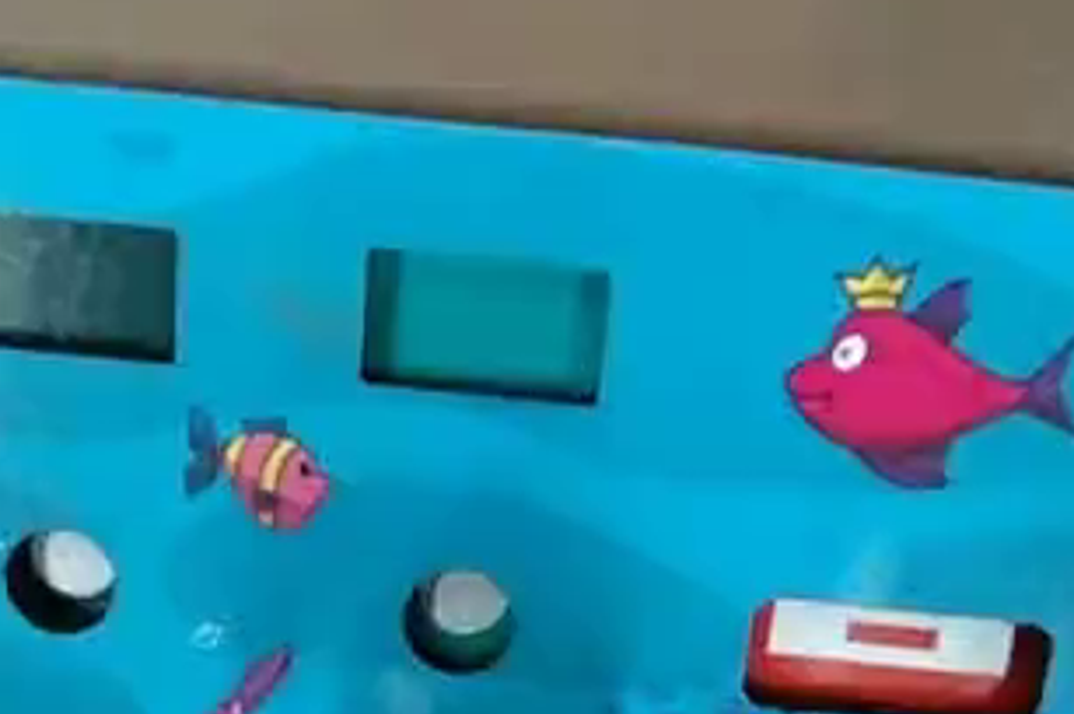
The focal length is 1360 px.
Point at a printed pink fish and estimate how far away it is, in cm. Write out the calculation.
Location: (271, 467)
Edges: (189, 460), (327, 483)
Size in the image = sqrt((327 - 189)^2 + (483 - 460)^2) = 140 px
Physical size ≈ 1.6 cm
Distance = focal length * physical size / size in the image = 1360 * 1.6 / 140 = 15.5 cm
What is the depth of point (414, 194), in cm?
14.9
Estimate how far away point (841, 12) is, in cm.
14.4
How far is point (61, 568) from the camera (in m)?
0.166
